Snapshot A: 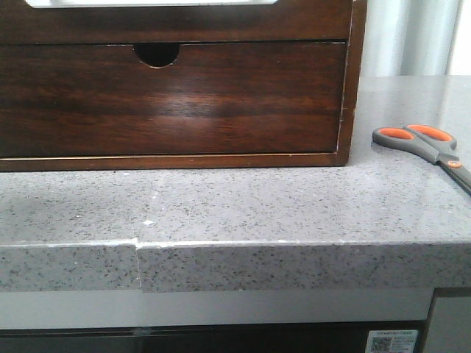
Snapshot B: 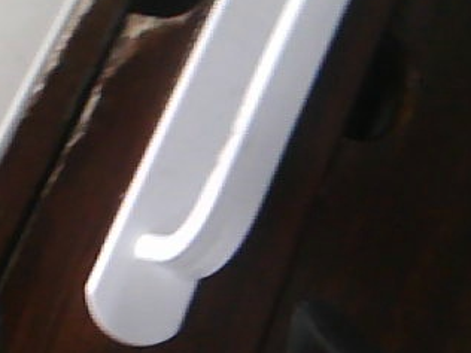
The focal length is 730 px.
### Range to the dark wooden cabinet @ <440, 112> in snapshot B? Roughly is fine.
25 cm

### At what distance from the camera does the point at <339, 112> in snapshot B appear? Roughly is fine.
23 cm

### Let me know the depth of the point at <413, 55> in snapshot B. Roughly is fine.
25 cm

